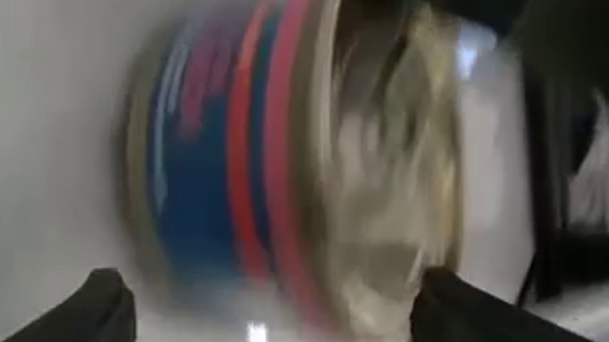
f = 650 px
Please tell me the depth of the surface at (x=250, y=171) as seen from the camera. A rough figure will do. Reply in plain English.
Roughly 13 cm.
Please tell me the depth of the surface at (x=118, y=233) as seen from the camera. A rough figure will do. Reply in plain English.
Roughly 13 cm.
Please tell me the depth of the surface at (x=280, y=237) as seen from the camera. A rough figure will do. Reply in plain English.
Roughly 13 cm.
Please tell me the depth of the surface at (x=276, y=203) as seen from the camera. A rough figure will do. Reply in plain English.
Roughly 12 cm.
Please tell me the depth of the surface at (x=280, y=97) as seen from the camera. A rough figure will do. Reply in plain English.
Roughly 13 cm.
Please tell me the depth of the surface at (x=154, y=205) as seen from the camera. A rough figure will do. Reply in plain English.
Roughly 13 cm.
